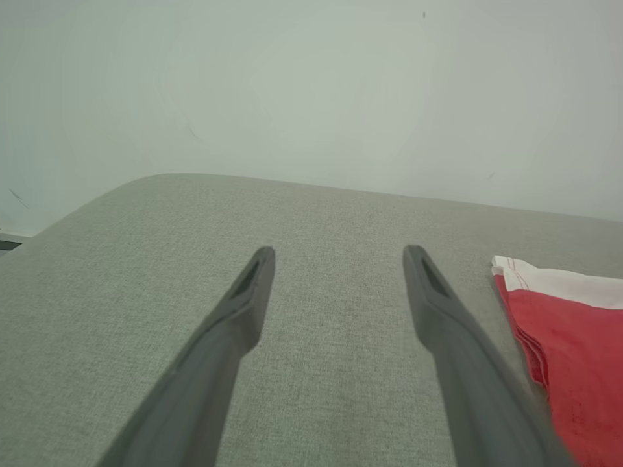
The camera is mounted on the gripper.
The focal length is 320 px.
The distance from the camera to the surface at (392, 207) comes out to 16.6 inches.
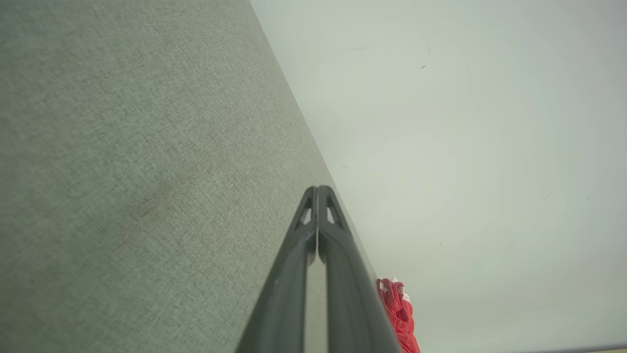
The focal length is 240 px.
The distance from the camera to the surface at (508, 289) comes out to 32.3 inches.
